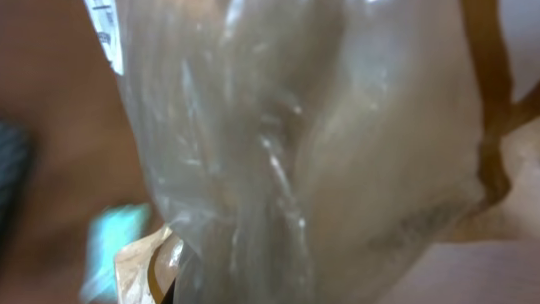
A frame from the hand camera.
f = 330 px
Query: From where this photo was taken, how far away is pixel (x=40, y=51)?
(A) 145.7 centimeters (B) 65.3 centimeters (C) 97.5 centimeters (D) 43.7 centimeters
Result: (B)
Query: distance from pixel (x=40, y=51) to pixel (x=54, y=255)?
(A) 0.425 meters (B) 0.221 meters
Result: (A)
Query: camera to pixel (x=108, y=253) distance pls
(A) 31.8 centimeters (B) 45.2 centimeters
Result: (B)
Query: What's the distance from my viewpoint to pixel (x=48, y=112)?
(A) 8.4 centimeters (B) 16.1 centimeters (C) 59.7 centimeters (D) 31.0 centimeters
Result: (C)
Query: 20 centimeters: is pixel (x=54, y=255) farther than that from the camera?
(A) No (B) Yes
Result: (B)
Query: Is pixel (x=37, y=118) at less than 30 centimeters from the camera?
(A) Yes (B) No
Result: (B)
